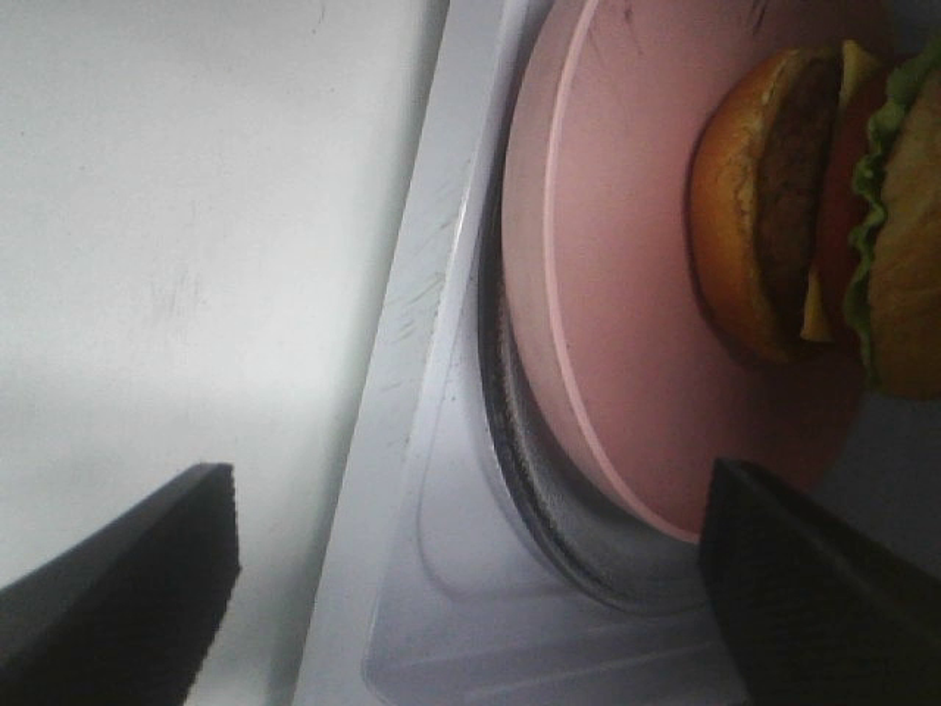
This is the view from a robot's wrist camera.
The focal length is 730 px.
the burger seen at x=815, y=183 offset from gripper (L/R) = right: 10.4 cm
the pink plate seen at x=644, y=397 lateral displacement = right: 5.8 cm
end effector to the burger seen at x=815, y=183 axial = 11.5 cm
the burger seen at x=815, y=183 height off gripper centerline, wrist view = up: 3.3 cm
